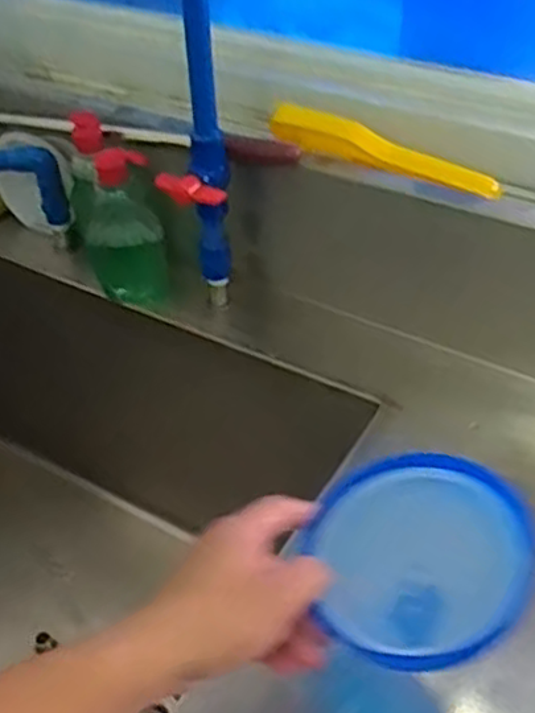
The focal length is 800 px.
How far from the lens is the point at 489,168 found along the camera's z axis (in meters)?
0.742

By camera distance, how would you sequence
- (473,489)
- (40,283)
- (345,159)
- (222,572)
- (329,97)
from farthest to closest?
(40,283) → (329,97) → (345,159) → (473,489) → (222,572)

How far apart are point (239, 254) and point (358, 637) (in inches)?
19.12

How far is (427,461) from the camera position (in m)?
0.453

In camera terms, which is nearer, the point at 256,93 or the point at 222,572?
the point at 222,572

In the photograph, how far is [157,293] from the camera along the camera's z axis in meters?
0.821

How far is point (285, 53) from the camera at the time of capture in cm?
79.6

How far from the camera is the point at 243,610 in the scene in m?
0.380

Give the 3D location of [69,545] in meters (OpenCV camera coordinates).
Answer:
(-0.299, 0.286, 1.173)

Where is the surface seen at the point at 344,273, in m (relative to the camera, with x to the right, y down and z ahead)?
(0.071, -0.077, 0.768)

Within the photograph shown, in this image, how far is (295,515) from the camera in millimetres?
457

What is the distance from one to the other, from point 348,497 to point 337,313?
14.45 inches

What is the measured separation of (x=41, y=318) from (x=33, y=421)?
0.158 metres

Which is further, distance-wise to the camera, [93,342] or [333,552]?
[93,342]

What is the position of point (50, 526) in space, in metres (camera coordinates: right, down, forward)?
(-0.323, 0.253, 1.159)

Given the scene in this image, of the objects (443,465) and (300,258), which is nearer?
(443,465)

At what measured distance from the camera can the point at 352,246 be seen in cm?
73.7

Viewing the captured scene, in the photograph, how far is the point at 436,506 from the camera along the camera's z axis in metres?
0.445

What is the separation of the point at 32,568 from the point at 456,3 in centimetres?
90.5

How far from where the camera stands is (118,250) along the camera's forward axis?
0.774 m

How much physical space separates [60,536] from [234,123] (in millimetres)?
673

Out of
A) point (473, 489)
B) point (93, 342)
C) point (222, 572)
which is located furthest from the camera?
point (93, 342)

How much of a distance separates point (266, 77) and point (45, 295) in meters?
0.394
